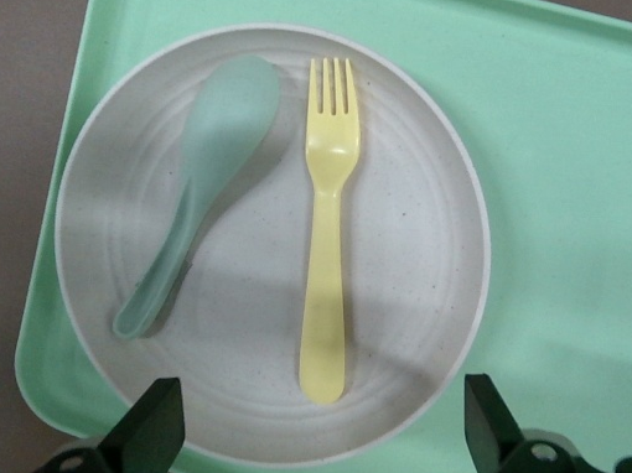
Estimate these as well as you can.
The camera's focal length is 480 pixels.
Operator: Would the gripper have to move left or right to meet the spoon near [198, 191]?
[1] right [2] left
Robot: 2
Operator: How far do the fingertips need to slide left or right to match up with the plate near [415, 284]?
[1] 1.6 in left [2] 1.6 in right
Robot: 2
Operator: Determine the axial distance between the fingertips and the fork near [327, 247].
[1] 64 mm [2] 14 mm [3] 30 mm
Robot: 1
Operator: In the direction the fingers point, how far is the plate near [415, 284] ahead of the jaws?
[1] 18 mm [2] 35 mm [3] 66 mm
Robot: 3
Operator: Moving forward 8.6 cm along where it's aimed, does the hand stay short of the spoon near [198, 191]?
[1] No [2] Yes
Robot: 1
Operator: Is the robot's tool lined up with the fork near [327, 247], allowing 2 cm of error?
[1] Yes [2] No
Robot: 2
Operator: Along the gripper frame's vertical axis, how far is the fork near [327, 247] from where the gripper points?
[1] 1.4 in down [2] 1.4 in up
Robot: 2
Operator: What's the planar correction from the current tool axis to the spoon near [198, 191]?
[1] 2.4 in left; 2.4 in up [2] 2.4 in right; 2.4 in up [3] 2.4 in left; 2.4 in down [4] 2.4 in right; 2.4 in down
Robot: 1
